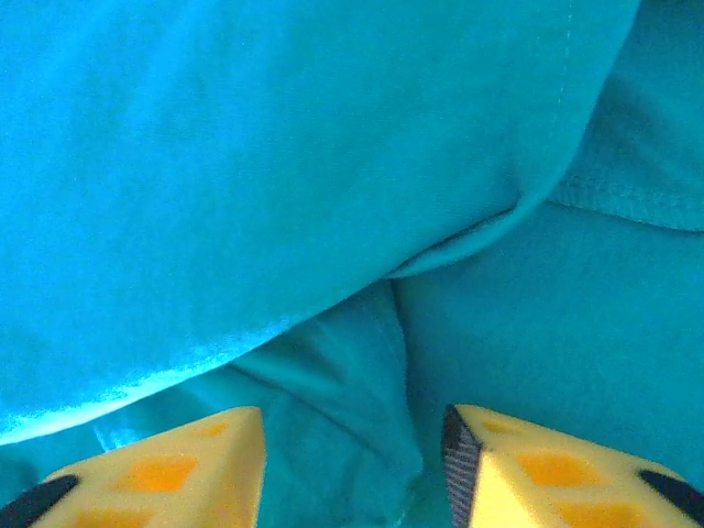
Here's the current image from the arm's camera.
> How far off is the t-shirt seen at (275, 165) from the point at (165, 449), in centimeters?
around 5.8 cm
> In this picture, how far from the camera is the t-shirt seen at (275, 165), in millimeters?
around 93 mm
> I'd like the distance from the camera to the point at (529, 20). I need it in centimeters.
around 7.9 cm
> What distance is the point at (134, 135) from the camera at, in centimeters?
around 10.0 cm
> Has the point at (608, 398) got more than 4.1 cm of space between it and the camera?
yes
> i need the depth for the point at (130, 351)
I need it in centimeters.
around 10.8 cm
